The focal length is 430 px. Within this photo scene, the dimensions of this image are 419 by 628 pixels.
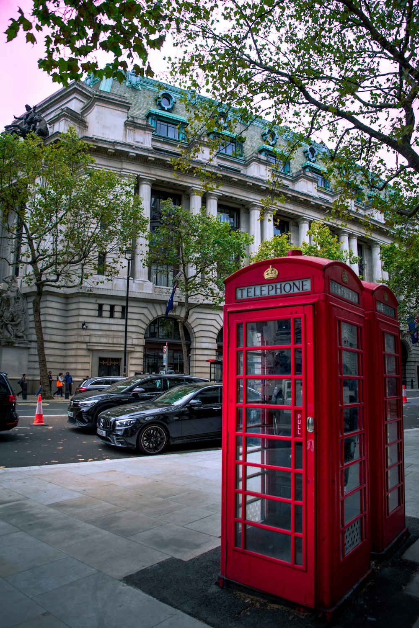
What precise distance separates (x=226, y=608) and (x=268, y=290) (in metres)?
2.50

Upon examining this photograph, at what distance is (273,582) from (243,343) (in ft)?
6.12

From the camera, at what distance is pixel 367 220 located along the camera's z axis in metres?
13.0

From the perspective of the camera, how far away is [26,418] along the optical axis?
653 inches

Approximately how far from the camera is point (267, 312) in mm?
3561

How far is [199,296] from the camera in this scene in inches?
1426

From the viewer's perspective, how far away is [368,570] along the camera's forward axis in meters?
3.84

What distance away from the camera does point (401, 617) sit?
128 inches

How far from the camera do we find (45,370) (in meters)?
26.0

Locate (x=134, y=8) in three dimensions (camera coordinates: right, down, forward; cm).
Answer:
(-100, -408, 579)

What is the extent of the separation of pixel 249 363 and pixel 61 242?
87.3 ft

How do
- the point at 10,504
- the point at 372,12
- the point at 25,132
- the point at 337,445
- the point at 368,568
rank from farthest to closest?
the point at 25,132 > the point at 372,12 > the point at 10,504 > the point at 368,568 > the point at 337,445

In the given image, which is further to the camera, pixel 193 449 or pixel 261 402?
pixel 193 449

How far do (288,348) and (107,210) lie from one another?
79.2 feet

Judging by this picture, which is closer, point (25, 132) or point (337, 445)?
point (337, 445)

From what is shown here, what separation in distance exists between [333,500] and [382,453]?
134 centimetres

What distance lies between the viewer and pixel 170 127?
3900 centimetres

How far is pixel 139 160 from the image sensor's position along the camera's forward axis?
34625 millimetres

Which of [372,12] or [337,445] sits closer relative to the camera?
[337,445]

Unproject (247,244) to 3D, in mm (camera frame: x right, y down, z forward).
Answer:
(2755, -5125, 31859)

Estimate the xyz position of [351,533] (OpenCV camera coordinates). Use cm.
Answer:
(116, 180, 354)

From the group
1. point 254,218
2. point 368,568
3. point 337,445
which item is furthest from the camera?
point 254,218

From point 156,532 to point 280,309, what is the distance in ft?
10.3
